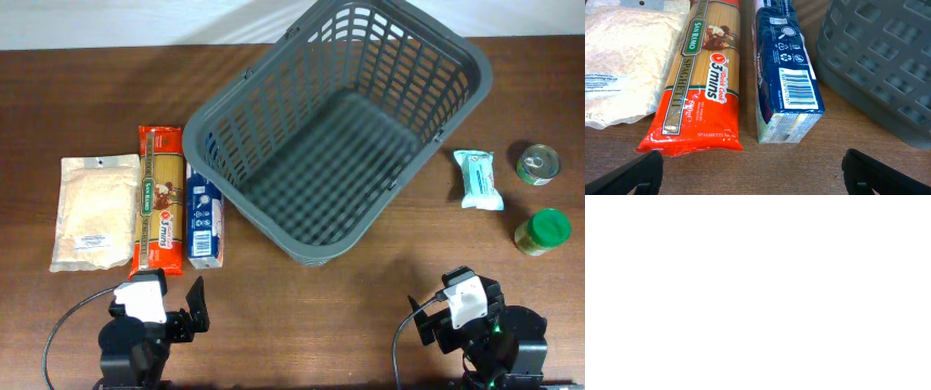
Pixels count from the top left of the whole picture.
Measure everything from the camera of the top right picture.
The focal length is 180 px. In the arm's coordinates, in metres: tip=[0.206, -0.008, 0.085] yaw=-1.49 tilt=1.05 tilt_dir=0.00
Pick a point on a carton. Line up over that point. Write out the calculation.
Carton: pixel (785, 76)
Spot straight below the gripper: (742, 185)
Gap right in the picture: about 0.030 m
Gap up in the picture: about 0.085 m
Picture right, in the arm's axes = (cos(yaw), sin(yaw)) = (cos(-1.49), sin(-1.49)) = (0.081, -0.997)
Picture up, in the arm's axes = (-sin(yaw), cos(yaw)) = (0.997, 0.081)
Move = gap right * picture right + gap up * picture up = 0.030 * (0.081, -0.997) + 0.085 * (0.997, 0.081) = (0.087, -0.023) m
Goal = tip + move = (0.206, -0.008) + (0.087, -0.023) = (0.293, -0.031) m
Distance to move = sqrt(0.087^2 + (-0.023)^2) = 0.090 m
Lined up before the move (within 0.02 m)? 0.090 >= 0.02, so no
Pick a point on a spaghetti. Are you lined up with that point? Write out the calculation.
Spaghetti: pixel (701, 81)
Spot straight below the gripper: (742, 185)
Gap right in the picture: about -0.056 m
Gap up in the picture: about 0.103 m
Picture right, in the arm's axes = (cos(yaw), sin(yaw)) = (cos(-1.49), sin(-1.49)) = (0.081, -0.997)
Picture up, in the arm's axes = (-sin(yaw), cos(yaw)) = (0.997, 0.081)
Move = gap right * picture right + gap up * picture up = -0.056 * (0.081, -0.997) + 0.103 * (0.997, 0.081) = (0.098, 0.064) m
Goal = tip + move = (0.206, -0.008) + (0.098, 0.064) = (0.304, 0.056) m
Distance to move = sqrt(0.098^2 + 0.064^2) = 0.117 m
Lined up (within 0.02 m)? 0.117 >= 0.02, so no
